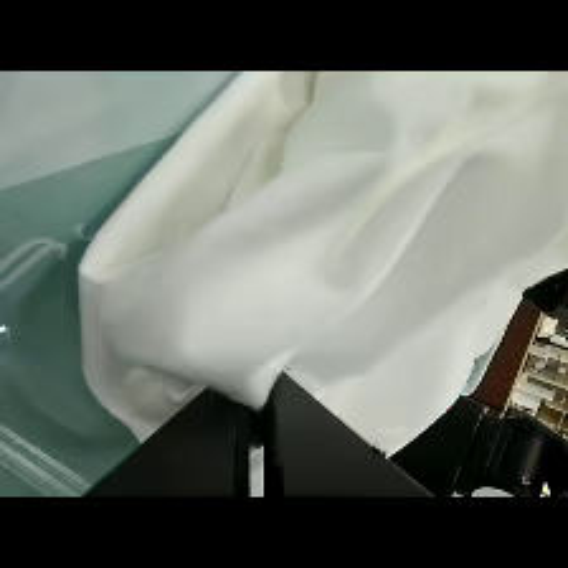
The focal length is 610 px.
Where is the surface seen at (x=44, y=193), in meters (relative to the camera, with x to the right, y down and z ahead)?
(-0.053, -0.024, 0.145)

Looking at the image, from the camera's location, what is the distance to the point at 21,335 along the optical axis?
15.5cm

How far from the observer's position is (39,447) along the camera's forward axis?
6.89 inches

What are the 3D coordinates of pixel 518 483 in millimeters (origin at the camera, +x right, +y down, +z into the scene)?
(229, 171, 549)

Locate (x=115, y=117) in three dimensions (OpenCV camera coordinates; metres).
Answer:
(-0.038, -0.045, 0.156)

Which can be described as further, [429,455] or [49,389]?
[429,455]

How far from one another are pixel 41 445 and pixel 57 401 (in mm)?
14

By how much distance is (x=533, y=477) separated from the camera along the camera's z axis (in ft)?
1.809

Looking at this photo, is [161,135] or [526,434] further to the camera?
[526,434]

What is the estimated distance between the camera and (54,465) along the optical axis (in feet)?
0.604

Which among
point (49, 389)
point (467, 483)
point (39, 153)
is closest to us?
point (39, 153)

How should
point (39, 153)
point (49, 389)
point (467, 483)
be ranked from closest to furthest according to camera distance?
point (39, 153) < point (49, 389) < point (467, 483)

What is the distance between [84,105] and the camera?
146 millimetres

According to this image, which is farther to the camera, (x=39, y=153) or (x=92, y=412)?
(x=92, y=412)

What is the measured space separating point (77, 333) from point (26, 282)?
26 mm

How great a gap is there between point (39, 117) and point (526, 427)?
552 millimetres

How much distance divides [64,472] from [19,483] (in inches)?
0.69

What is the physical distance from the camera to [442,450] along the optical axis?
57.3cm

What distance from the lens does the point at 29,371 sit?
0.528 ft

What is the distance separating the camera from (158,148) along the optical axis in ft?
0.574

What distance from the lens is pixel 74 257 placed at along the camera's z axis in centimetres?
16.1
